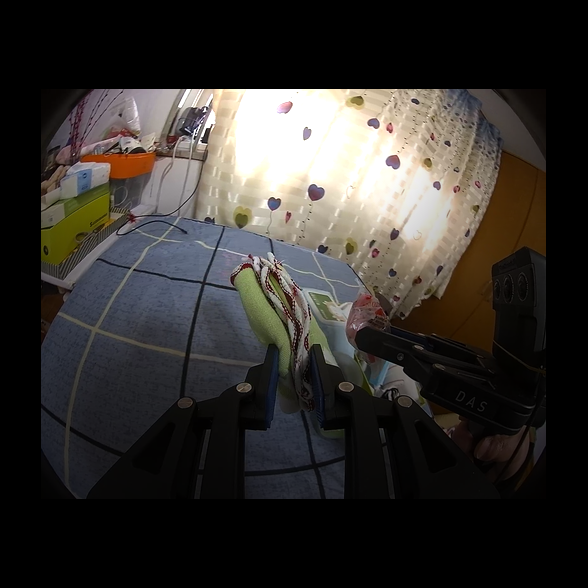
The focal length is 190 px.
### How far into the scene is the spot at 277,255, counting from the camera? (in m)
0.557 metres

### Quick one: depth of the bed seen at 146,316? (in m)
0.239 metres

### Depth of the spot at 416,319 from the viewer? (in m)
1.025 metres

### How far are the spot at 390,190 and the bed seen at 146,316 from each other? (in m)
0.854 metres

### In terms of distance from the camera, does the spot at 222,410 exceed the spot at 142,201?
no

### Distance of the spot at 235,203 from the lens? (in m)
0.562 metres

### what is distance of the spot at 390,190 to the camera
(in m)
0.606 metres

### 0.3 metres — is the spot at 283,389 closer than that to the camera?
yes

